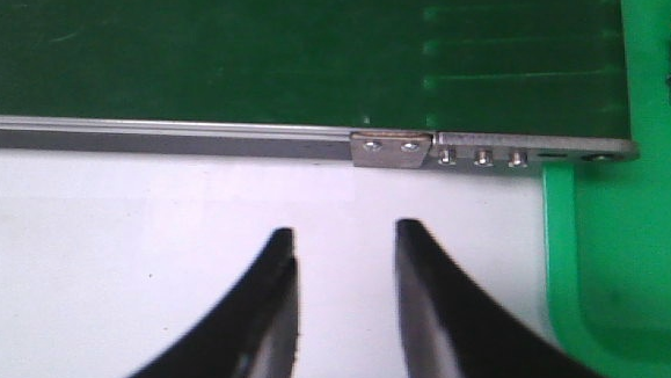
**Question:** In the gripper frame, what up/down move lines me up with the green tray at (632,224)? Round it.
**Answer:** You'd move 3 in down.

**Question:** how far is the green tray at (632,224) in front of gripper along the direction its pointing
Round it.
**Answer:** Something like 5 in.

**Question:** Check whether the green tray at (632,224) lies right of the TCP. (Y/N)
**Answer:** Y

